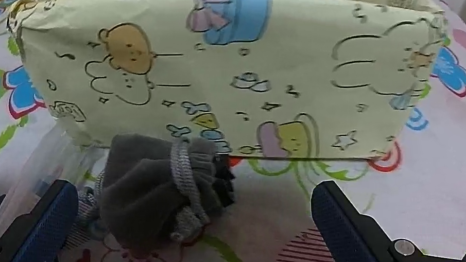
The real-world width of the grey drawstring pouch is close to 6.1cm.
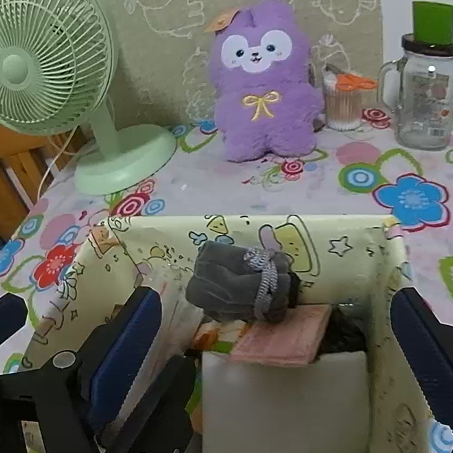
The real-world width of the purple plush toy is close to 12.5cm.
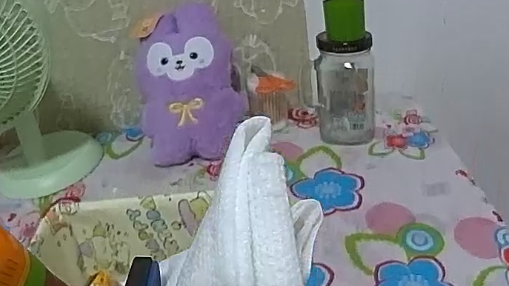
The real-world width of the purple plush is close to 13.3cm.
